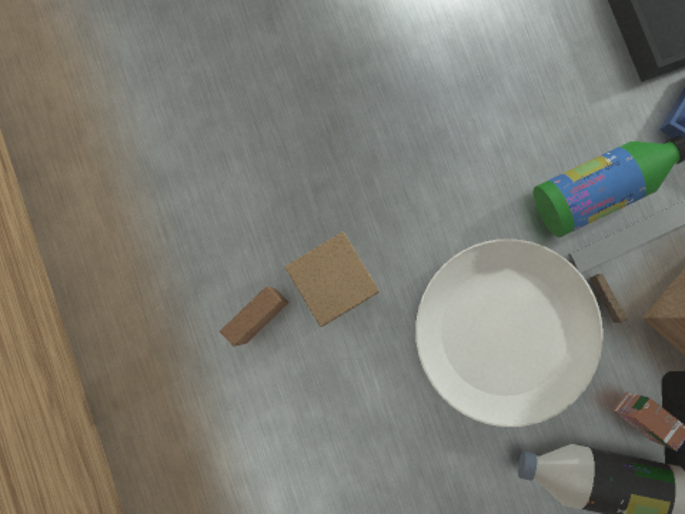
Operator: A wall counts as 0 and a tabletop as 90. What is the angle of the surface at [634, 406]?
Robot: 1°
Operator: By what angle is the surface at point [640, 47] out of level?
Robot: 90°
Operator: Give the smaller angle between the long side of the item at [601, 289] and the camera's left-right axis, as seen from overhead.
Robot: 63°
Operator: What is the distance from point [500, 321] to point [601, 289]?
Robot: 12 cm
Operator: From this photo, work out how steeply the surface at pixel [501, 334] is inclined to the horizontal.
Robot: 0°
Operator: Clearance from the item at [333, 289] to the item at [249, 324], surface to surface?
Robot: 2 cm
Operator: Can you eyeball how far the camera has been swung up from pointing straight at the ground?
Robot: 5°
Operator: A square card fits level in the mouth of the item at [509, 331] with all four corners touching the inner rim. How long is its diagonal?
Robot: 21 cm
